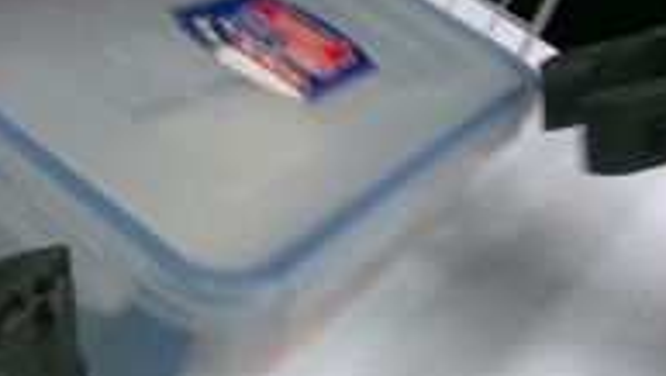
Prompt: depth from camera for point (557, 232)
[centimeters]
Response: 36.0 cm

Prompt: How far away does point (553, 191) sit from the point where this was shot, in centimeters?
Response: 39.2 cm

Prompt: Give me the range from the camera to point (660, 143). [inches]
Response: 8.3 in

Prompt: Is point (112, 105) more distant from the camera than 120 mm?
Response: yes

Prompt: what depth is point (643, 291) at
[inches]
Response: 13.6 in

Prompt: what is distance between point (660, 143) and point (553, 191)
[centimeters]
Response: 18.3 cm

